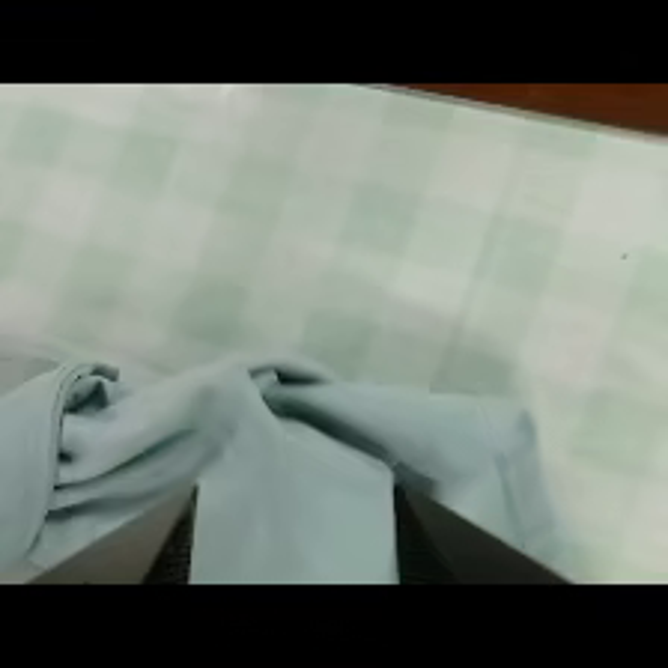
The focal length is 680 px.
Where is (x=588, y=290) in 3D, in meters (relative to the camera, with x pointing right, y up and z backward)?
(0.150, 0.041, -0.344)

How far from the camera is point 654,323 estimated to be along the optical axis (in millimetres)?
335

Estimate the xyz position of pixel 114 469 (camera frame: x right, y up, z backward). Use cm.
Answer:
(-8.5, -4.8, -33.5)

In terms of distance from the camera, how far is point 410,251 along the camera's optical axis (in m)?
0.368

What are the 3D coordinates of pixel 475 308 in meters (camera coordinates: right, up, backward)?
(0.097, 0.033, -0.355)

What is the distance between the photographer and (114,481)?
33.5cm

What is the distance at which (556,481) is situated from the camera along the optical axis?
1.096ft

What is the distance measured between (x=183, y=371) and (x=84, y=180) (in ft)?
0.458

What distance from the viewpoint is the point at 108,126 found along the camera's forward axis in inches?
16.69

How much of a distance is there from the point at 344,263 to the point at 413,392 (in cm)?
8.3

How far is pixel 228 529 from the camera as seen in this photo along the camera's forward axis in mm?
332

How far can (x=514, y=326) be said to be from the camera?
13.77 inches

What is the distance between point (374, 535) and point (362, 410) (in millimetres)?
60

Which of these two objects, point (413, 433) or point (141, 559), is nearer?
point (141, 559)

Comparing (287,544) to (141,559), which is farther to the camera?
(287,544)

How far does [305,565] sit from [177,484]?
0.074 m

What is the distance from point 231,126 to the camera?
0.405 m

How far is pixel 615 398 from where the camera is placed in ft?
1.097

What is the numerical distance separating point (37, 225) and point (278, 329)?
171mm

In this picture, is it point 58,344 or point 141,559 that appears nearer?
point 141,559

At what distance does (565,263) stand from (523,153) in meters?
0.065
